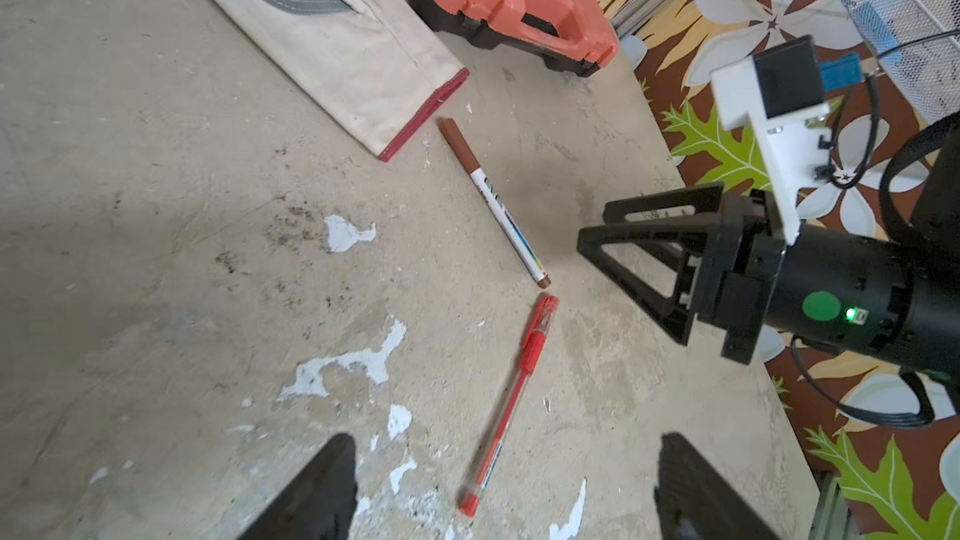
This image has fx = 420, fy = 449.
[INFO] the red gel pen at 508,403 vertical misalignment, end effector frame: down by 124 millimetres
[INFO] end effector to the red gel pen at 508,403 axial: 123 millimetres
